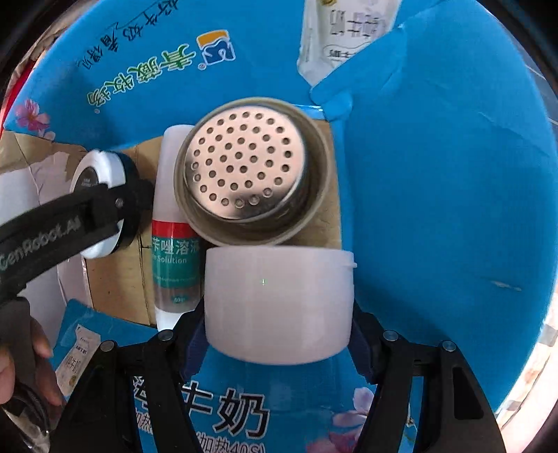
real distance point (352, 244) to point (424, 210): 5.4 centimetres
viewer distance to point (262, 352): 6.6 centimetres
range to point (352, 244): 12.3 centimetres
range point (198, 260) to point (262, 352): 7.9 centimetres
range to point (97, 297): 15.3 centimetres
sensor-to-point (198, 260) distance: 12.7 centimetres
